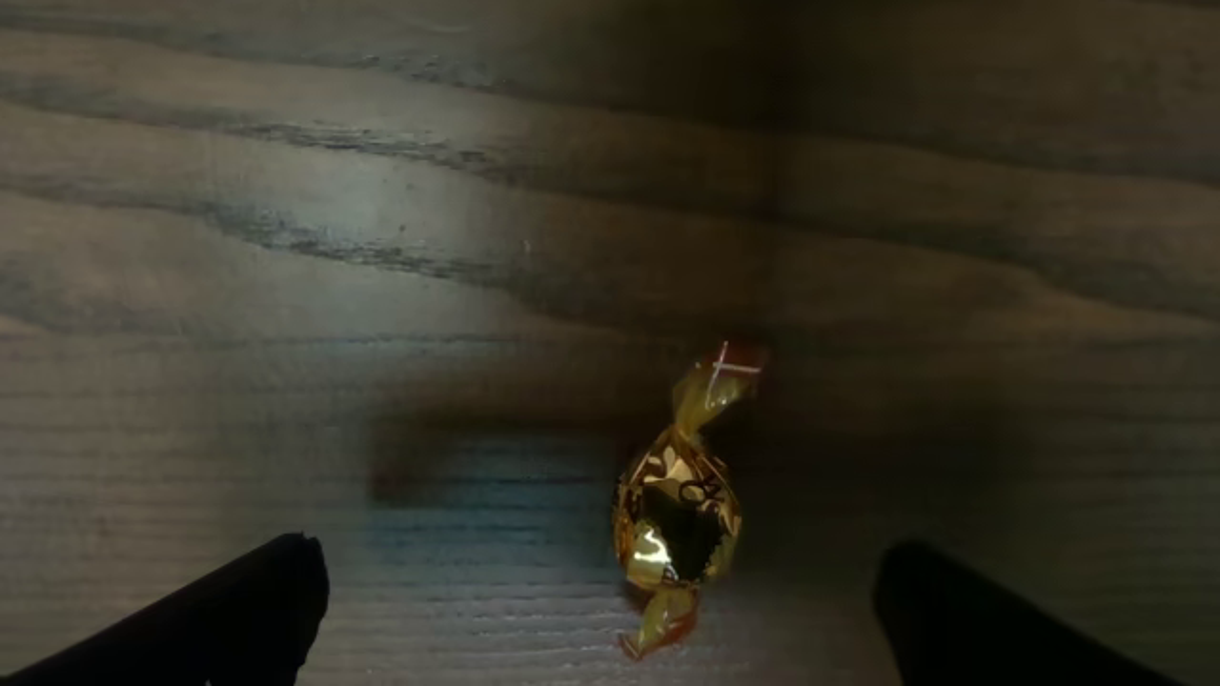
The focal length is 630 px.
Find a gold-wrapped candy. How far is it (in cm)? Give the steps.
Position in the image: (675, 502)
Endpoints: (618, 491), (738, 509)
Apparent size = √((738 − 618)² + (509 − 491)²) = 121 px
Actual size ≈ 2.0 cm
Depth = focal length × actual size ÷ apparent size = 630 × 2.0 ÷ 121 = 10.4 cm
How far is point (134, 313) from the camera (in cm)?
10.5
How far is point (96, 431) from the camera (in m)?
0.109
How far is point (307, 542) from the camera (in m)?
0.092
